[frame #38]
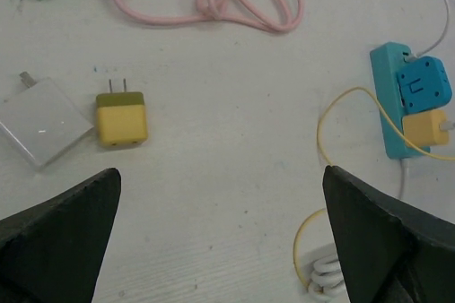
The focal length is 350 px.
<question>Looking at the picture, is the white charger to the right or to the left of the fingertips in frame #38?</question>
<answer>Left</answer>
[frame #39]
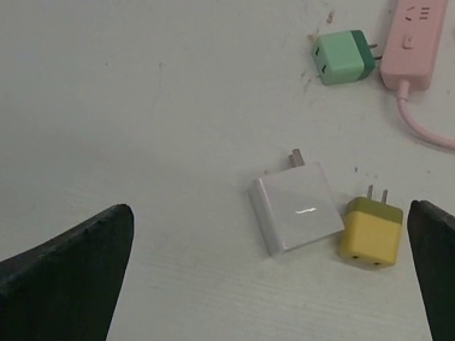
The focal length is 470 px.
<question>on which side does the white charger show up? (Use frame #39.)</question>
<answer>Right</answer>
